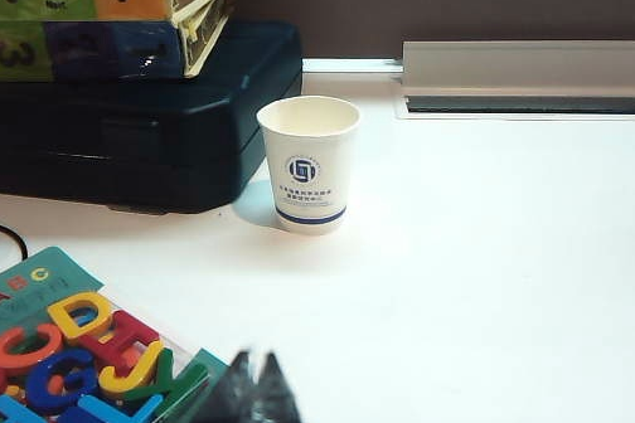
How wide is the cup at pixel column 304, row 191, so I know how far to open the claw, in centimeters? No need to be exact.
~6cm

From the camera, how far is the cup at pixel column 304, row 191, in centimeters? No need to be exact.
~40cm

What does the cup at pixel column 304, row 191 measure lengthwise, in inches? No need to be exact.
~4in

